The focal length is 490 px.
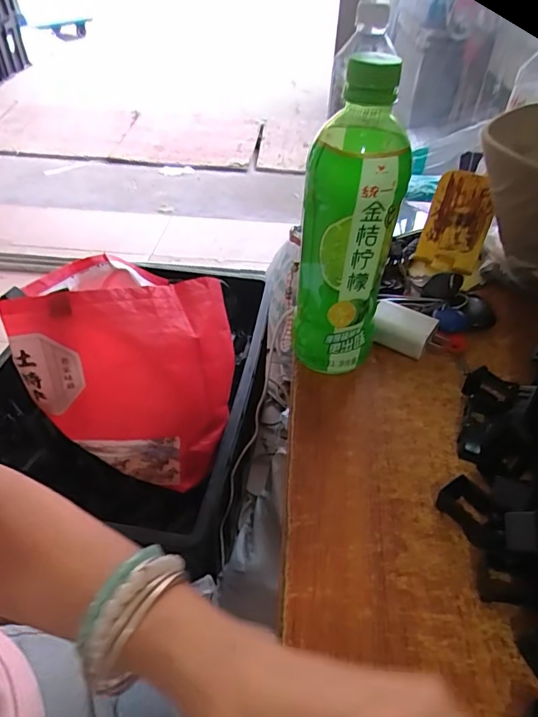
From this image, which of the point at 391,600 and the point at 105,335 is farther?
the point at 105,335

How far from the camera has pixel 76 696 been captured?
1.049 feet

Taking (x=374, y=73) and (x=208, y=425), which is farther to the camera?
(x=208, y=425)

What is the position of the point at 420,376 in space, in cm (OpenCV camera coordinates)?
(12.2, 1.5, 39.3)

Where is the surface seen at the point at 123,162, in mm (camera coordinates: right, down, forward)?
(-700, -943, 2355)

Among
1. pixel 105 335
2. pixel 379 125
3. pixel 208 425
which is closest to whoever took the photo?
pixel 379 125

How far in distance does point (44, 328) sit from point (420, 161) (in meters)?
0.943

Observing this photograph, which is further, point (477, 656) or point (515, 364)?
point (515, 364)

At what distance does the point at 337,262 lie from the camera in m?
0.318

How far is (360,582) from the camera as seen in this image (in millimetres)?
269

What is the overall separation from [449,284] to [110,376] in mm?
414

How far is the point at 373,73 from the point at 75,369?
47.2 centimetres

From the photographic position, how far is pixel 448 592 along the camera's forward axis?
267mm

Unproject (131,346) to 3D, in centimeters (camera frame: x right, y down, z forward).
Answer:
(-17.1, -1.5, 61.0)

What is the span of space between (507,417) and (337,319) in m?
0.134

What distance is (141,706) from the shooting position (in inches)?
13.00

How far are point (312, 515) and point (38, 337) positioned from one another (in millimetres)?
408

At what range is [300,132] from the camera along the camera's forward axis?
95.19 inches

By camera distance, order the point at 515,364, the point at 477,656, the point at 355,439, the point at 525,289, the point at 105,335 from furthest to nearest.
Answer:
the point at 105,335 → the point at 525,289 → the point at 515,364 → the point at 355,439 → the point at 477,656

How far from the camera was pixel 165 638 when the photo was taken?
0.197 m

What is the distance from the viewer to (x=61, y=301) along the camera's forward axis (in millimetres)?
575

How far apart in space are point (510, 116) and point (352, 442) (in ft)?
1.026

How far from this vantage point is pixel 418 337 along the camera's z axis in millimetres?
397
